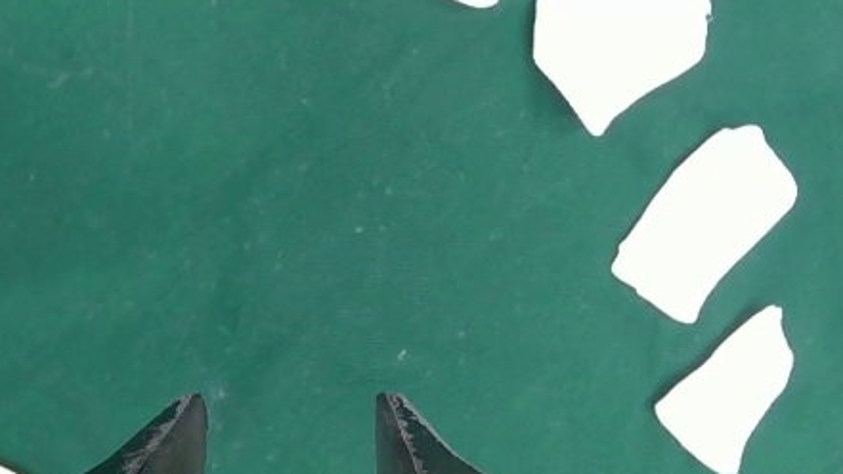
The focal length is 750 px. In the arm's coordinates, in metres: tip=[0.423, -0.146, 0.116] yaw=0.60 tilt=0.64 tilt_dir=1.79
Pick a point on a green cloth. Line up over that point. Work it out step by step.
Green cloth: pixel (98, 129)
Where the gripper would land: (222, 283)
Offset right in the image ≈ -0.035 m
Offset up in the image ≈ 0.048 m
Image right, in the arm's axes = (cos(yaw), sin(yaw)) = (cos(0.60), sin(0.60)) = (0.825, 0.565)
Image up, in the arm's axes = (-sin(yaw), cos(yaw)) = (-0.565, 0.825)
Move = offset right × image right + offset up × image up = -0.035 × (0.825, 0.565) + 0.048 × (-0.565, 0.825) = (-0.056, 0.020) m
Target = tip + move = (0.423, -0.146) + (-0.056, 0.020) = (0.367, -0.126) m
Distance to move = √((-0.056)² + 0.020²) = 0.059 m
Lined up already (within 0.02 m)? 0.059 ≥ 0.02, so no
